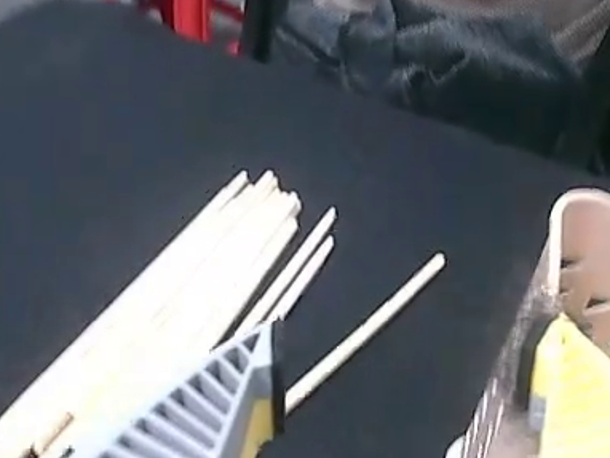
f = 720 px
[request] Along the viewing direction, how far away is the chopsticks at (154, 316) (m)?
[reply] 0.372 m
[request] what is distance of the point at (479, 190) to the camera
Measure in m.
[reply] 0.479 m
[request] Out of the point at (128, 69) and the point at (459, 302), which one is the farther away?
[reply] The point at (128, 69)
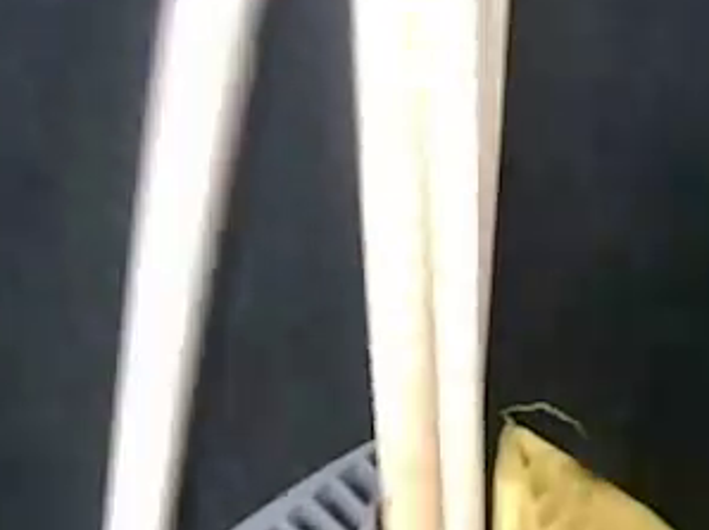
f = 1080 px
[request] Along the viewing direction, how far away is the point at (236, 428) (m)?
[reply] 0.124 m
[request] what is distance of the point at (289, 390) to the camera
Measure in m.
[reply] 0.121 m
